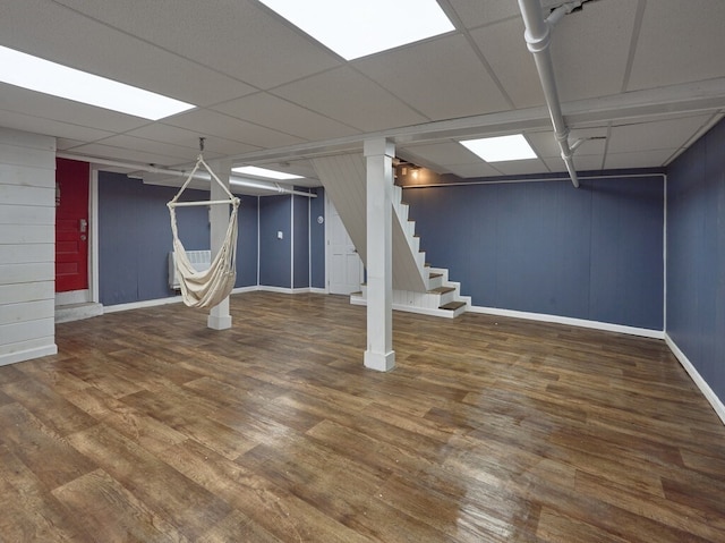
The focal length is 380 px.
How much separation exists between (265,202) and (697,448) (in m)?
8.17

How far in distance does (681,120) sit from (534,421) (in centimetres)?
263

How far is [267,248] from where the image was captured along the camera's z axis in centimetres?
878

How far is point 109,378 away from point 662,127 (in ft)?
17.3

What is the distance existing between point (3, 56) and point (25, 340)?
9.65ft

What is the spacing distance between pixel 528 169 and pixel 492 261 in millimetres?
1571

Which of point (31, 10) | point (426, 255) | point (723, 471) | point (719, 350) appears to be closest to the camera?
point (31, 10)

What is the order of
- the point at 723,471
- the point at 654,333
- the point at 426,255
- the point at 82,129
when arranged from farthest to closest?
the point at 426,255 → the point at 654,333 → the point at 82,129 → the point at 723,471

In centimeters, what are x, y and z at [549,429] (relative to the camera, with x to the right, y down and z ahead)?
(128, 107, 256)

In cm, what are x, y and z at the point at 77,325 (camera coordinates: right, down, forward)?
(-403, 77, 532)

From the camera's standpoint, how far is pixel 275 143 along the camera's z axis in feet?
13.2

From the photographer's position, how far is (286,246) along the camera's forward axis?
8.45 m

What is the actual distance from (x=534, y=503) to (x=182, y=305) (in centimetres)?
654

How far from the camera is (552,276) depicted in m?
5.74

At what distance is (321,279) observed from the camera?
8.59 m

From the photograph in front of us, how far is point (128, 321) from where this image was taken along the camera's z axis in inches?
221

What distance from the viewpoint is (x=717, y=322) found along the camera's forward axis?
2.92m

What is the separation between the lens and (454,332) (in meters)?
5.09

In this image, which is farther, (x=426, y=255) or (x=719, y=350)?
(x=426, y=255)

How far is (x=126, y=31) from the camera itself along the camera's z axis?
6.05 feet

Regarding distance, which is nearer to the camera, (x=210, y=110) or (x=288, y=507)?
(x=288, y=507)

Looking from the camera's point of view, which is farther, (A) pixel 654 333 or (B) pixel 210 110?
(A) pixel 654 333

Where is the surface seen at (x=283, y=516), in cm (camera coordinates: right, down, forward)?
(-36, 112, 173)
